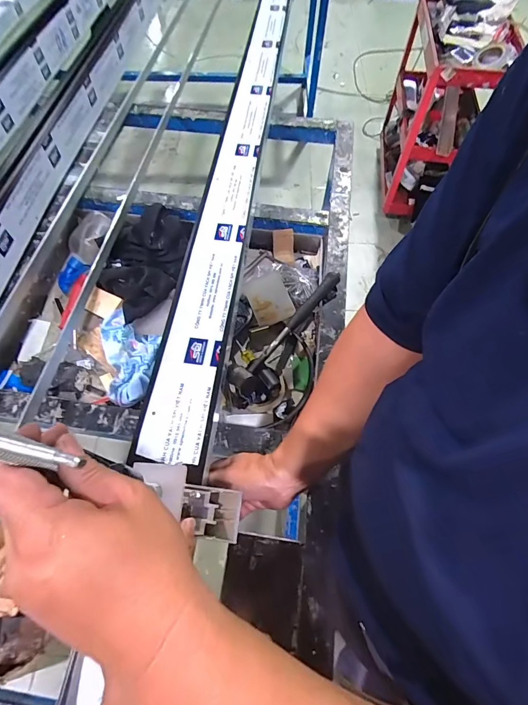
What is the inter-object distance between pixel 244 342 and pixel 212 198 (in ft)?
0.953

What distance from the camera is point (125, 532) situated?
7.81 inches

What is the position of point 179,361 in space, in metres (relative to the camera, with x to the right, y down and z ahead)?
(-0.128, 0.013, 0.543)

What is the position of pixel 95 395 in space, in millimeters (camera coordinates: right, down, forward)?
(-315, 78, 676)

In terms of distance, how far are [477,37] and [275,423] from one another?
1795 millimetres

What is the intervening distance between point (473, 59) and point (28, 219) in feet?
5.453

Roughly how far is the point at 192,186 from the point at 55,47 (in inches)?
41.46

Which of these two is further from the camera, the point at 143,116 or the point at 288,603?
the point at 143,116

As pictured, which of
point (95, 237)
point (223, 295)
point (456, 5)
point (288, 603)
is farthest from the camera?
point (456, 5)

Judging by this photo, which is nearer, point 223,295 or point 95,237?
point 223,295

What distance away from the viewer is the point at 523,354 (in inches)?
7.62

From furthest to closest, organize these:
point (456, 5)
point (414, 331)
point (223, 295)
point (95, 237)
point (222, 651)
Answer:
point (456, 5) > point (95, 237) > point (223, 295) > point (414, 331) > point (222, 651)

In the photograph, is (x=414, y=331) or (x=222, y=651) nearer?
(x=222, y=651)

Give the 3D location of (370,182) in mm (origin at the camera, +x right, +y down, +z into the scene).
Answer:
(603, -970, 2033)

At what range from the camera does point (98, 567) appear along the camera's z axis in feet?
0.610

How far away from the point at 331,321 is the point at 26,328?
606mm

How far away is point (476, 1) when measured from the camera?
4.799 feet

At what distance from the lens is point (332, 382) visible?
1.436 ft

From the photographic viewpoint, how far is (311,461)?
45.4 centimetres

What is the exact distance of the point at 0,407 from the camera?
56.5 cm

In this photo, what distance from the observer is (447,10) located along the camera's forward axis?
4.759 feet

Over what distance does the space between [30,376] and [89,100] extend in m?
0.696

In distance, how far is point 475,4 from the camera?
146.0 cm
